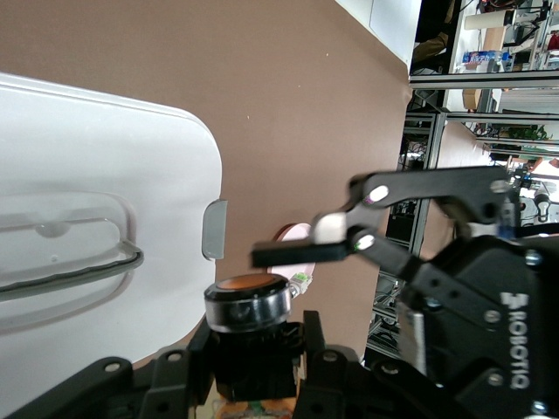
**Question:** Work out how far point 503,19 is from the camera's viewpoint.
**Answer:** ~69.2in.

**Question:** is the camera less than 2.2in away from point 353,394
**Answer:** No.

**Question:** From this vantage point, how far off is point 89,263?
**Answer:** ~10.2in.

